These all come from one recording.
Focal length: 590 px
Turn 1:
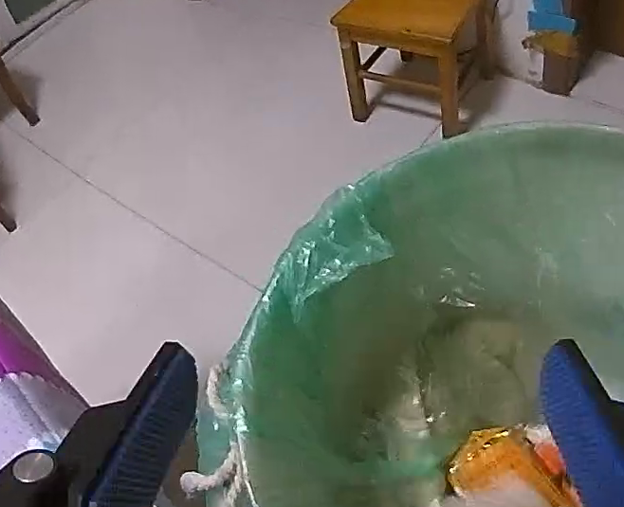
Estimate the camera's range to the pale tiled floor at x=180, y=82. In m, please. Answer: I'd say 1.56 m.
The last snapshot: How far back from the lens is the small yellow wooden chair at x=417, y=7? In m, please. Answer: About 1.06 m from the camera.
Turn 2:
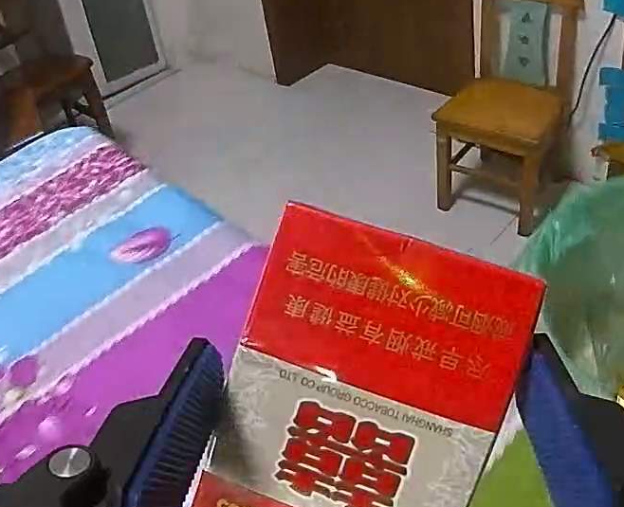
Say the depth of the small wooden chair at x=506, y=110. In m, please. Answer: Roughly 1.24 m.
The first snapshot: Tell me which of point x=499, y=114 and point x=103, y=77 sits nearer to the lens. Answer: Point x=499, y=114 is in front.
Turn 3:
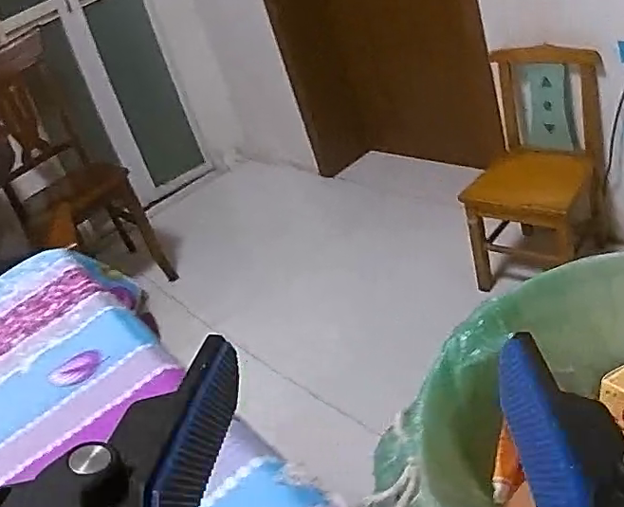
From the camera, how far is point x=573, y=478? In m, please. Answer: Somewhere near 0.07 m.
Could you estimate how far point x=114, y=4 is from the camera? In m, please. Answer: Maybe 2.12 m.
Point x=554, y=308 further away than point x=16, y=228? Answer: no
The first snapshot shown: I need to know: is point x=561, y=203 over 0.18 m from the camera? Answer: yes
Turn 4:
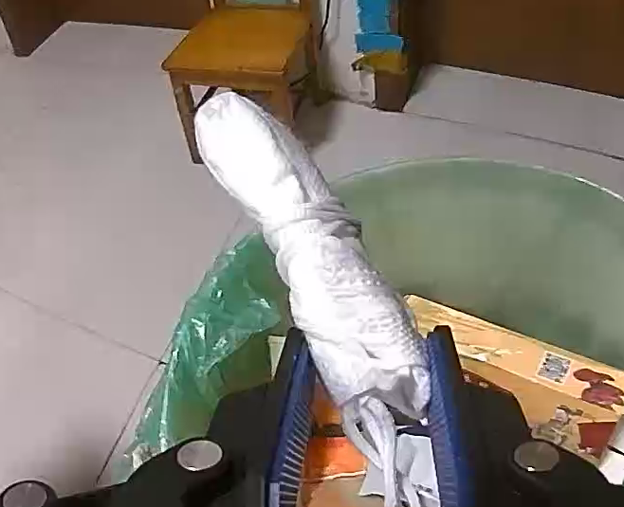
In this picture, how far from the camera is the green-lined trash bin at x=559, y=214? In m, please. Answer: The depth is 0.26 m.
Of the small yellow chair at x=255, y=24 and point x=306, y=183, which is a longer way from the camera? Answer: The small yellow chair at x=255, y=24 lies farther out.
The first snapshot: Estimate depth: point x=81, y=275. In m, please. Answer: Somewhere near 1.20 m.
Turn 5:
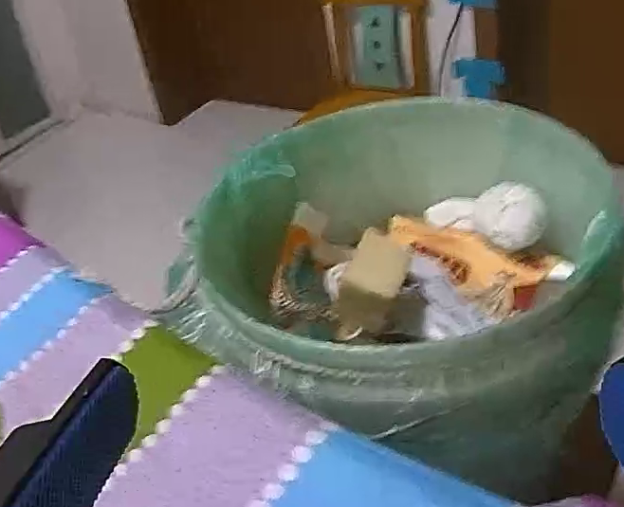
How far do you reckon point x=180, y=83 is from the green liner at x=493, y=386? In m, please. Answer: roughly 2.09 m
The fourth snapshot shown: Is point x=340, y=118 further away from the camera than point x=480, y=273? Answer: yes
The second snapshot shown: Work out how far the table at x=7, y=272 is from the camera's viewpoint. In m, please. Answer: Looks like 0.40 m.
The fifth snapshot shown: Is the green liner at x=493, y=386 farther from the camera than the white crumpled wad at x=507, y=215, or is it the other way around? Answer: Probably the white crumpled wad.
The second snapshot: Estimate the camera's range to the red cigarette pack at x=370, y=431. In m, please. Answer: Around 0.10 m.
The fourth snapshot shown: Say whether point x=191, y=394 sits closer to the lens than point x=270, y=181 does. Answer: no
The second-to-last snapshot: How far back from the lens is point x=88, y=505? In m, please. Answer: Around 0.08 m.
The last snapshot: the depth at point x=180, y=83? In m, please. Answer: 2.11 m, roughly.
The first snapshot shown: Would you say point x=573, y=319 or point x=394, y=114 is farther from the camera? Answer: Point x=394, y=114 lies farther out.
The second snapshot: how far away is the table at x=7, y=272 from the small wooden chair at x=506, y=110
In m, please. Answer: Just about 1.13 m.
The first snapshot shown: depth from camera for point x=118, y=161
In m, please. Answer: I'd estimate 1.41 m.
